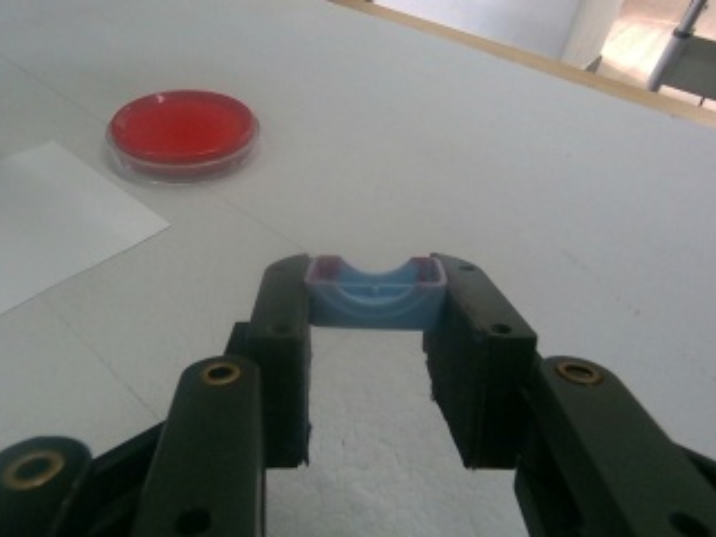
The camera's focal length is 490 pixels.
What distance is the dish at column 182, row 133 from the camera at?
Its depth is about 0.252 metres.

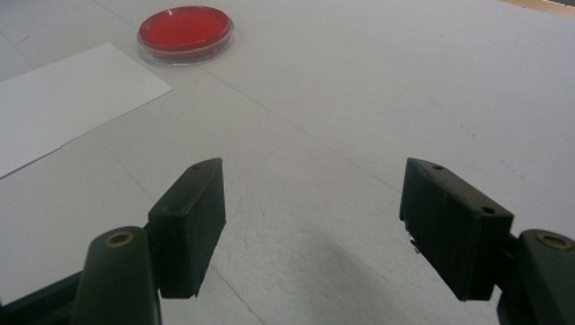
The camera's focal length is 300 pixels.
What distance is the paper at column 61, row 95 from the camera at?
Its depth is about 0.212 metres.

